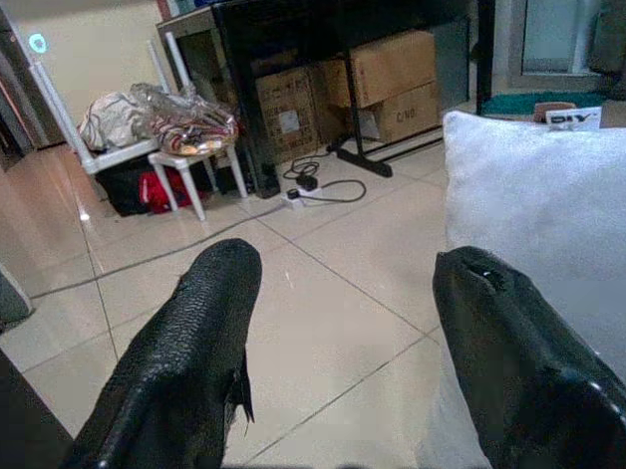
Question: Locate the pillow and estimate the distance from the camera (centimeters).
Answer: (536, 214), 24.9 centimeters

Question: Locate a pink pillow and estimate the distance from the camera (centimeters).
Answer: no pink pillow in this image

